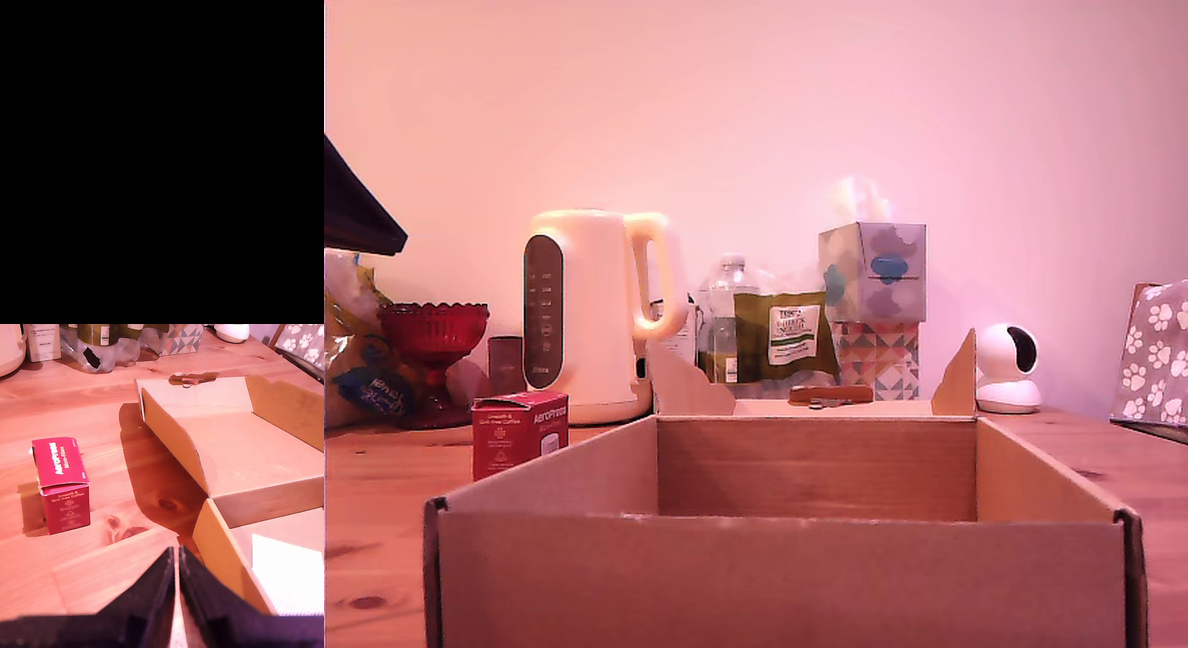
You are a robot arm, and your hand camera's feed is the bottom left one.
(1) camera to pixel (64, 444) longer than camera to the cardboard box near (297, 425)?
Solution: no
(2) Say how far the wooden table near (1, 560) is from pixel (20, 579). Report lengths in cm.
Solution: about 2.7 centimeters
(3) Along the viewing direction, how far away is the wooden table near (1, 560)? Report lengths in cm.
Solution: about 28.1 centimeters
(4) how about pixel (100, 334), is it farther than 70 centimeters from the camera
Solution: no
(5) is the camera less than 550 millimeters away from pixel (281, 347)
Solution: no
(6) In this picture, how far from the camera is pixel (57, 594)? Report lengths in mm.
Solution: about 269 millimeters
